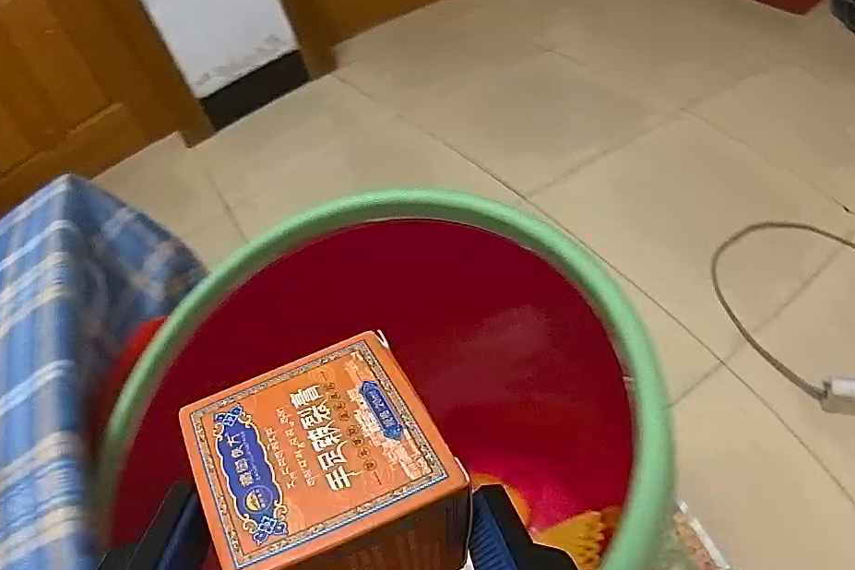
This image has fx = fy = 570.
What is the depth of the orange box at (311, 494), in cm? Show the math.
True size ≈ 4.6 cm
Edges: (211, 536), (442, 440)
Size in the image = sqrt((442 - 211)^2 + (536 - 440)^2) = 250 px
Depth = focal length * true size / size in the image = 570 * 4.6 / 250 = 10.5 cm
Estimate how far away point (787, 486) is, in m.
0.545
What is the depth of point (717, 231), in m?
0.825
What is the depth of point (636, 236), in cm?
88.1
